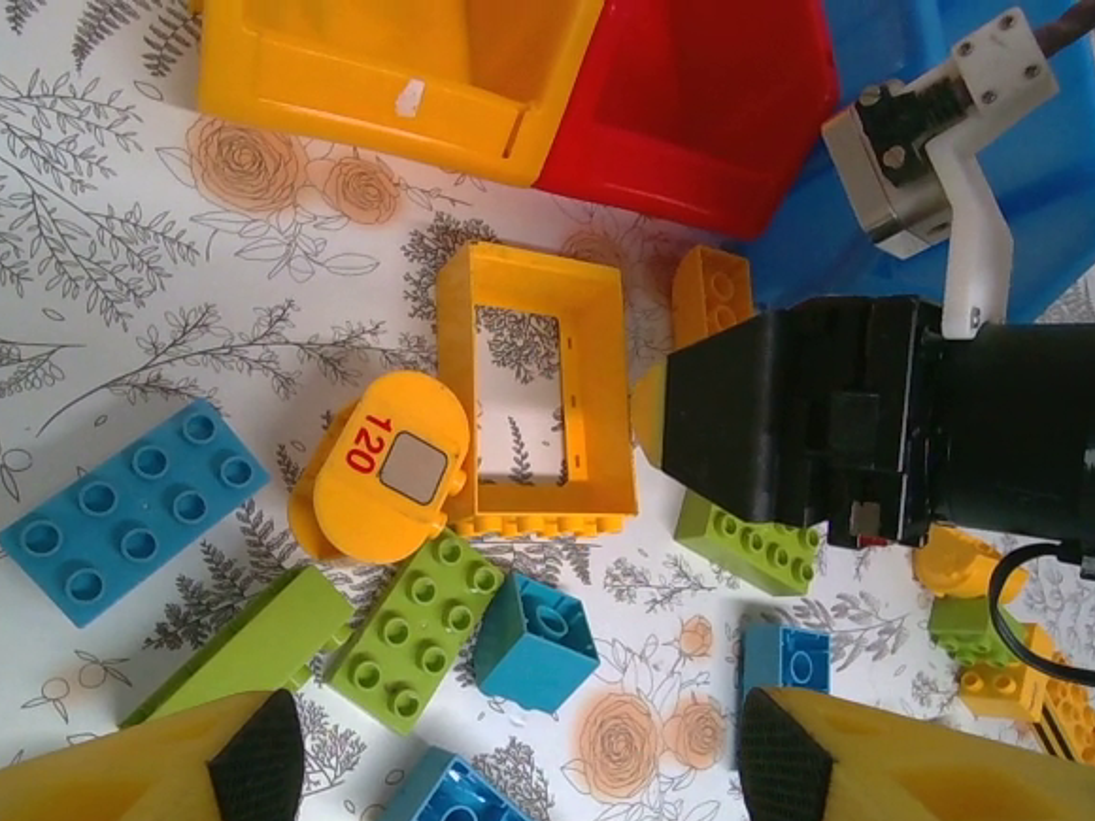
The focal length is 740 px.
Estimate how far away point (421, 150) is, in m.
0.256
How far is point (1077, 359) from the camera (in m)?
0.173
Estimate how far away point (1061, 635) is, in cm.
45.4
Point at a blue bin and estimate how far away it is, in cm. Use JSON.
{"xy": [1043, 168], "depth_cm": 37.7}
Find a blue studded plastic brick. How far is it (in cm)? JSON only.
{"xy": [87, 546], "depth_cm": 19.1}
